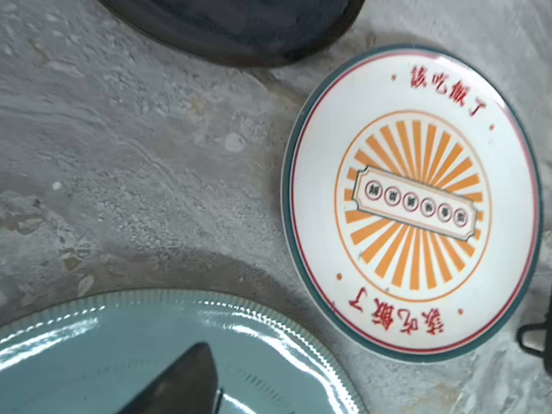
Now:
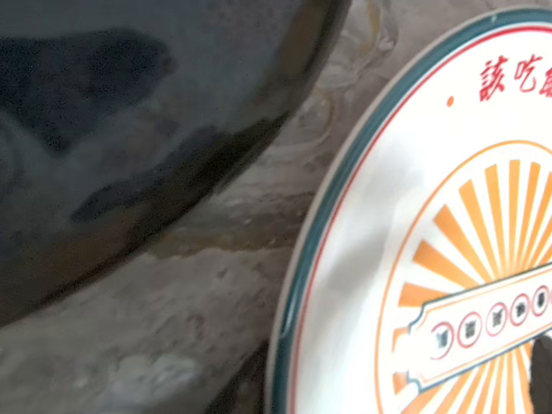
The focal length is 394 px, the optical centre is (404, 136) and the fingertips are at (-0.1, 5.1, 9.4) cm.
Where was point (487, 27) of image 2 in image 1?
[416, 49]
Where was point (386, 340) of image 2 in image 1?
[344, 169]
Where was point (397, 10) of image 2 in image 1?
[378, 42]
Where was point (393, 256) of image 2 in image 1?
[355, 133]
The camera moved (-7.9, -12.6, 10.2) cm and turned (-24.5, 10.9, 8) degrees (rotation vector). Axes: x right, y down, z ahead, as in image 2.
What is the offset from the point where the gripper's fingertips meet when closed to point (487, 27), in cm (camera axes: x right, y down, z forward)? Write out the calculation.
In image 1: (416, 49)
Lens distortion: small
Corrected for the turn = (416, 49) rotated by (24.5, -10.9, -8) degrees = (304, -159)
Disparity in y = -159 - 27 = -186 px
Pixels from centre = -159 - 136 = -295 px
Depth = (focal length * move down - pixels from centre * move ahead) / disparity = (394 * (-12.6) - (-295) * 10.2) / (-186) = (-4964.4 - (-3009)) / (-186) = -1955.4 / (-186) = 10.5 cm
Right of the camera ≈ 2.2 cm
Down from the camera ≈ -2.7 cm
From the fingertips = (right, down, depth) - fingertips = (2.2, -2.7, 10.5) - (-0.1, 5.1, 9.4) = (2.3, -7.8, 1.1) cm
Between the fingers? no
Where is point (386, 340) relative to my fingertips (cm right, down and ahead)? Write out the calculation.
In image 1: (344, 169)
Lens distortion: small
Corrected for the turn = (344, 169) rotated by (24.5, -10.9, -8) degrees = (251, 7)
Disparity in y = 7 - 340 = -333 px
Pixels from centre = 7 - 136 = -129 px
Depth = (focal length * move down - pixels from centre * move ahead) / disparity = (394 * (-12.6) - (-129) * 10.2) / (-333) = (-4964.4 - (-1315.8)) / (-333) = -3648.6 / (-333) = 11.0 cm
Right of the camera ≈ -0.5 cm
Down from the camera ≈ 5.3 cm
From the fingertips = (right, down, depth) - fingertips = (-0.5, 5.3, 11.0) - (-0.1, 5.1, 9.4) = (-0.4, 0.2, 1.6) cm
Between the fingers? maybe
